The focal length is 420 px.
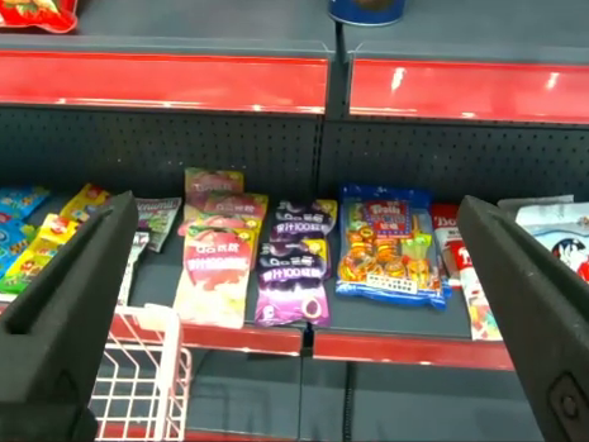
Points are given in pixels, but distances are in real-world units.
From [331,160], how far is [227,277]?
0.939 feet

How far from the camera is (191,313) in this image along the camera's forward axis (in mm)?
608

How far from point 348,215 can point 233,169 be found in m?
0.24

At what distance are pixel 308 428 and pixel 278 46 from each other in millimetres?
836

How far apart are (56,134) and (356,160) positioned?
556mm

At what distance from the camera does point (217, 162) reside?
0.77m

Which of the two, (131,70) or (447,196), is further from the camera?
(447,196)

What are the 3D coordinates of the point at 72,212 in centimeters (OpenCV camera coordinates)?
(-42.0, -1.6, 75.2)

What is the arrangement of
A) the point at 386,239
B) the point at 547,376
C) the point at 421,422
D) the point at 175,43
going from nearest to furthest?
1. the point at 547,376
2. the point at 175,43
3. the point at 386,239
4. the point at 421,422

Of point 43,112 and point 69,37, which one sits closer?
point 69,37

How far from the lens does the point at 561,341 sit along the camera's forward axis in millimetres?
84

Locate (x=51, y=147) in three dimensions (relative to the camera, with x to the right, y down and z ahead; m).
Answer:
(-0.466, -0.141, 0.760)

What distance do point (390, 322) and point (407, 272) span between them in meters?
0.08

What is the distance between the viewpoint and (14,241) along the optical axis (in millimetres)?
719

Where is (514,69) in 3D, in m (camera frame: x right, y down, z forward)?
(0.157, -0.108, 0.304)

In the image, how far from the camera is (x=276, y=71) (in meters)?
0.31

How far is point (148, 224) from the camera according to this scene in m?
0.73

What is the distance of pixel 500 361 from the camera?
2.007 ft

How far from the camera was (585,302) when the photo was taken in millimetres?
88

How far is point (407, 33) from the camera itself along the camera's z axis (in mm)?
329

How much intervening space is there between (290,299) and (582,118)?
0.42 m

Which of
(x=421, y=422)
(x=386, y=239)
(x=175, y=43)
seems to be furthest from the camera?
(x=421, y=422)

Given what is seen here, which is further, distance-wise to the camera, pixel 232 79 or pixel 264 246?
pixel 264 246
